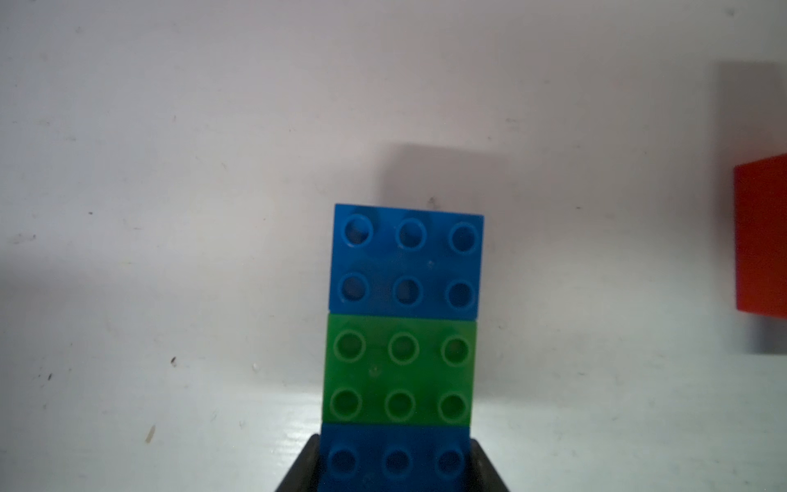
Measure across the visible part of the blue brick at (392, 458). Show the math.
Actual span ≈ 4.2 cm
Edge pixels: (320, 457), (468, 460)
Span in pixels = √((468 - 320)² + (460 - 457)²) = 148 px
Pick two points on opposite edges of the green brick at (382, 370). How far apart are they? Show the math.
Actual span ≈ 4.2 cm
Edge pixels: (325, 368), (473, 375)
Span in pixels = √((473 - 325)² + (375 - 368)²) = 148 px
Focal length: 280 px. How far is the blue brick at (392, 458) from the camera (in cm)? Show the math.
Distance from the camera = focal length × actual span / span in pixels = 280 × 4.2 / 148 = 7.9 cm
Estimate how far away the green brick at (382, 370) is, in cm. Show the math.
Distance from the camera = focal length × actual span / span in pixels = 280 × 4.2 / 148 = 7.9 cm
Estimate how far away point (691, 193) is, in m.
0.13
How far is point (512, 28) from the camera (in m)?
0.13
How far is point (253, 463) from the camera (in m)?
0.12
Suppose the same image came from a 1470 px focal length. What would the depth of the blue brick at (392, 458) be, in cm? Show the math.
Distance from the camera = focal length × actual span / span in pixels = 1470 × 4.2 / 148 = 41.7 cm
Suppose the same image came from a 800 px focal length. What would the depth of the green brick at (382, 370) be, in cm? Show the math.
Distance from the camera = focal length × actual span / span in pixels = 800 × 4.2 / 148 = 22.7 cm
